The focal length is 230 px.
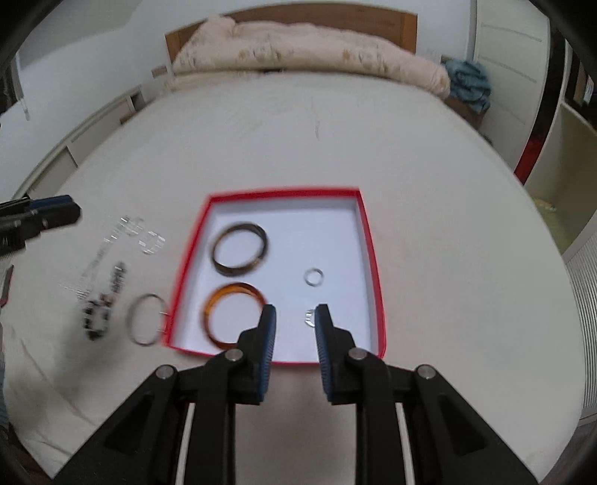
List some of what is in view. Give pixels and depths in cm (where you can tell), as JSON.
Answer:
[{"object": "small ring", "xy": [310, 317]}, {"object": "red box", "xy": [368, 243], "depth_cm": 24.5}, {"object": "blue cloth", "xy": [466, 84]}, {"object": "silver chain", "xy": [93, 269]}, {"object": "amber bangle", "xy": [233, 313]}, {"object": "silver ring", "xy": [313, 277]}]

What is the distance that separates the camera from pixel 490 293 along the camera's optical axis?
0.224 m

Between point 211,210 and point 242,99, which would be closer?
point 211,210

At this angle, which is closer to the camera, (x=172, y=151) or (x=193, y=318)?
(x=193, y=318)

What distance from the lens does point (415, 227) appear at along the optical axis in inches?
11.66

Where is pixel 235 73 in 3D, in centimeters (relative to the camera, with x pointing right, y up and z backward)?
(-34.9, 102.6, -99.9)

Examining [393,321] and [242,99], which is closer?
[393,321]

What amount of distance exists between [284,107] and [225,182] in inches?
15.66

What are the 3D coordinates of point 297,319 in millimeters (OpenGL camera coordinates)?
(2, -71, -227)

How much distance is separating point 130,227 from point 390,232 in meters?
0.433

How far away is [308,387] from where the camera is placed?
0.189 meters

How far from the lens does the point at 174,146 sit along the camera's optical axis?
1.690ft

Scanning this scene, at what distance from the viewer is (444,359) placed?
0.188 meters

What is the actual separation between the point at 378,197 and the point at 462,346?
246mm

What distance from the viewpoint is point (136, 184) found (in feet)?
1.387

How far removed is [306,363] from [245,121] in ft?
1.972

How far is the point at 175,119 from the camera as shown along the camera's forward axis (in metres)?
0.672

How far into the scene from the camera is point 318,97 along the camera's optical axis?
2.166 feet
